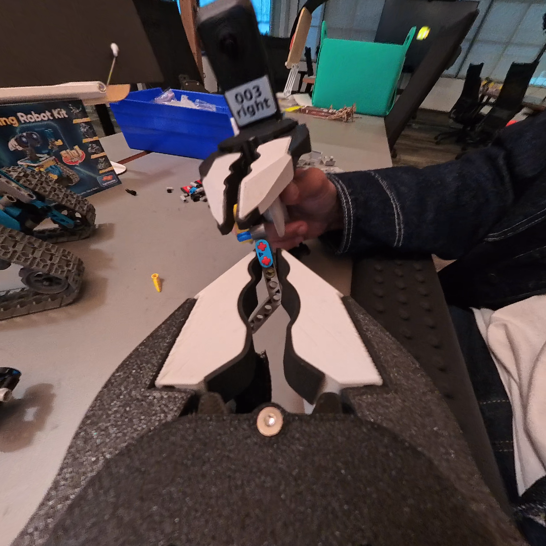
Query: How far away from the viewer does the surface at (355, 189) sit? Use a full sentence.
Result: The surface at (355, 189) lies at roughly 0.264 m from the camera.
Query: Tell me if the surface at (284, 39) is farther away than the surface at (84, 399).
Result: yep
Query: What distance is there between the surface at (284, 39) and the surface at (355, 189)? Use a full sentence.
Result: As the crow flies, the surface at (284, 39) to the surface at (355, 189) is 3.694 m.
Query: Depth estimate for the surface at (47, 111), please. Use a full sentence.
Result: The surface at (47, 111) sits 0.317 m from the camera.
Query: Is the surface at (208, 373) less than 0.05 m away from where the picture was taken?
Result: nope
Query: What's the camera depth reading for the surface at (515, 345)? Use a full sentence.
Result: From the look of it, the surface at (515, 345) is 0.240 m from the camera.
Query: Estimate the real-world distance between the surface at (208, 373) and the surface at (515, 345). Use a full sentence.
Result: The surface at (208, 373) and the surface at (515, 345) sit about 0.328 m from each other.
